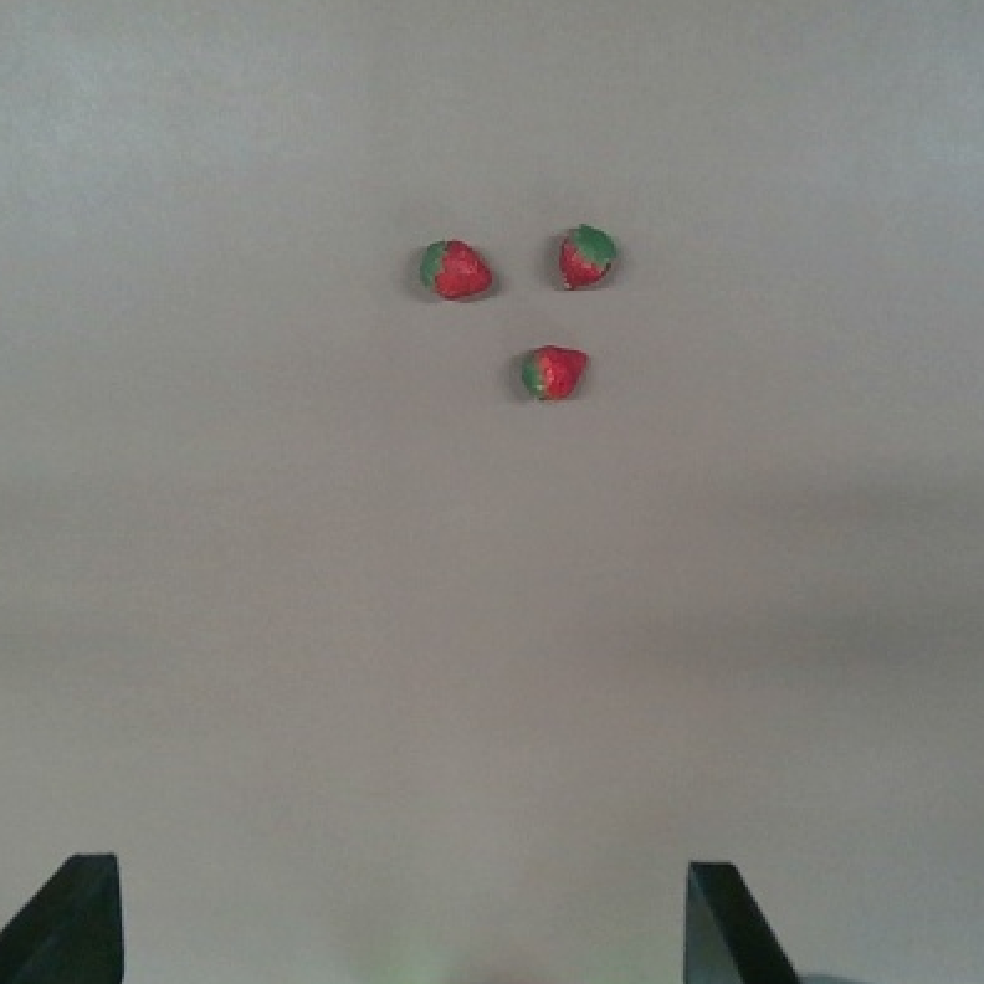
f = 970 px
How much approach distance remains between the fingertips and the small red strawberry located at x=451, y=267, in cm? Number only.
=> 39.8
